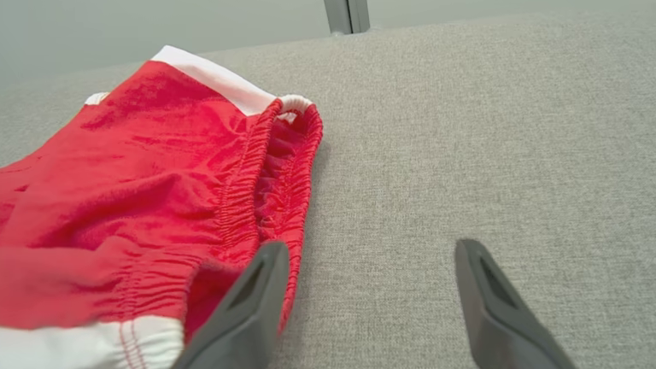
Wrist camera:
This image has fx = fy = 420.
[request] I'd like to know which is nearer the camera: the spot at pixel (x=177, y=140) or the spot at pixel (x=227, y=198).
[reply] spot at pixel (x=227, y=198)
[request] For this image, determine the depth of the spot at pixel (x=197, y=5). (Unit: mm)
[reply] 795
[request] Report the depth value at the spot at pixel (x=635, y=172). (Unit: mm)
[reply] 210
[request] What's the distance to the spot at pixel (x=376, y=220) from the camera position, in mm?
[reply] 217
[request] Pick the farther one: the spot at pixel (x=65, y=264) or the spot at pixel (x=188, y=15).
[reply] spot at pixel (x=188, y=15)
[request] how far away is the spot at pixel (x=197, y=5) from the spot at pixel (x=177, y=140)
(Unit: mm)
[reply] 609
